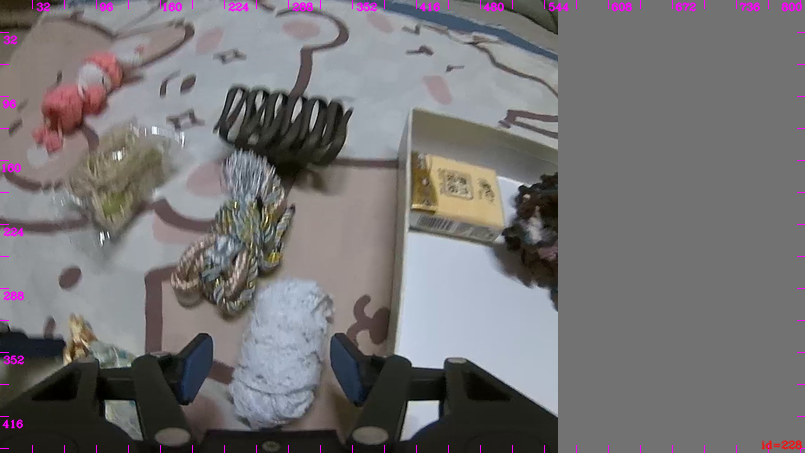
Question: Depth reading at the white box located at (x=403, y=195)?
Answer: roughly 20.3 cm

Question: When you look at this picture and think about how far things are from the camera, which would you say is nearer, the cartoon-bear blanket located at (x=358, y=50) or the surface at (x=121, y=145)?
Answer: the surface at (x=121, y=145)

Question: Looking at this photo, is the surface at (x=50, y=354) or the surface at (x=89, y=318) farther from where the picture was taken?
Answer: the surface at (x=89, y=318)

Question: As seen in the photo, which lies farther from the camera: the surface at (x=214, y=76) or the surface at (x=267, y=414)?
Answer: the surface at (x=214, y=76)

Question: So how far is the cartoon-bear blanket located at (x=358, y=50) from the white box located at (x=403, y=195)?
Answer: roughly 21.6 cm

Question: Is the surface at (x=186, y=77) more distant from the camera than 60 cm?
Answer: no

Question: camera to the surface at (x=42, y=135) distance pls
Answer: roughly 28.9 cm

